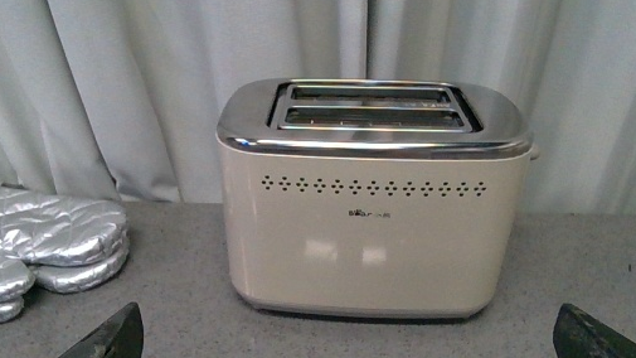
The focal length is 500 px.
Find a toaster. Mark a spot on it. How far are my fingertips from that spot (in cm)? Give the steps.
Where the fingertips would meet: at (337, 316), depth: about 10.0 cm
Toaster: at (370, 190), depth: about 38.3 cm
Forward = object depth - fingertip depth = 38.3 - 10.0 = 28.3 cm
Right of the fingertips: about 4.8 cm
Down from the fingertips: about -3.2 cm
Straight-line distance = sqrt(forward^2 + right^2 + down^2) = sqrt(28.3^2 + 4.8^2 + (-3.2)^2) = 28.9 cm
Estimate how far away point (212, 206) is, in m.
0.648
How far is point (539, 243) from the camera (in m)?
0.577
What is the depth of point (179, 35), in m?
0.579
